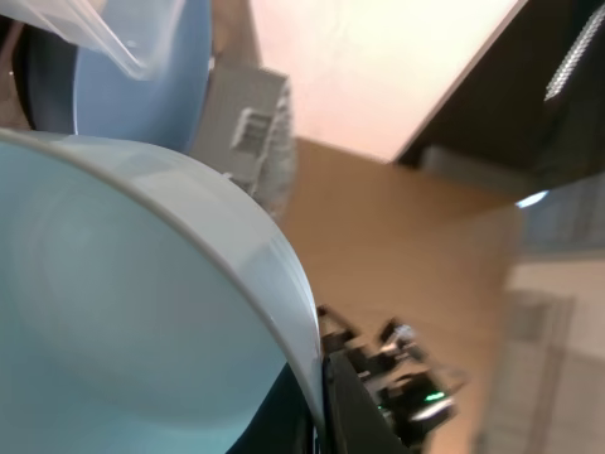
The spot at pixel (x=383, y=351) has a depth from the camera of 22 in.
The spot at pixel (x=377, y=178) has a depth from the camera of 47 in.
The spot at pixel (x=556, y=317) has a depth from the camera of 72 in.
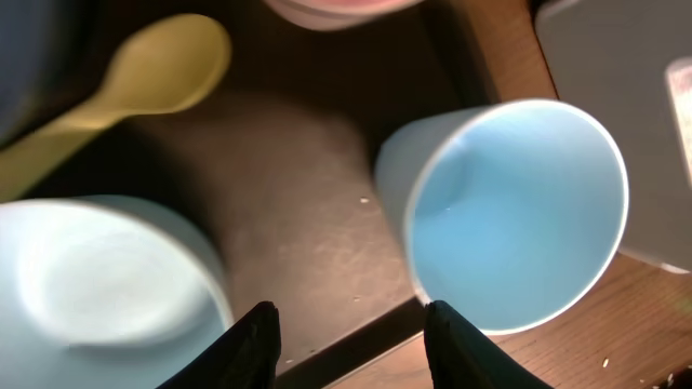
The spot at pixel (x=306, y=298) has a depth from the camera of 8 in.
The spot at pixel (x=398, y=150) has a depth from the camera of 6 in.
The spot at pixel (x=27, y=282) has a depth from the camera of 7 in.
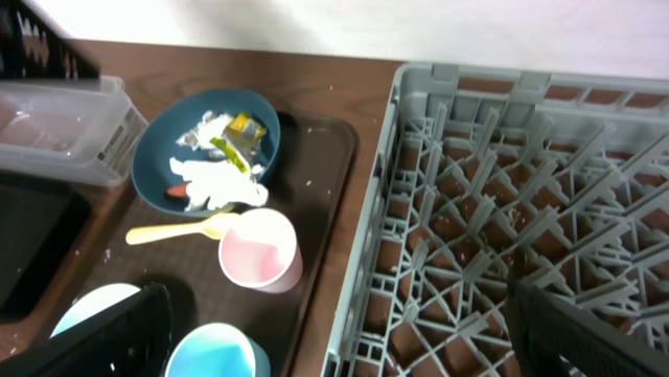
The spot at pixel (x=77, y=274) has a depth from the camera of 17 in.
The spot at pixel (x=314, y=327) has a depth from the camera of 14 in.
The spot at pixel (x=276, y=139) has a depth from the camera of 17 in.
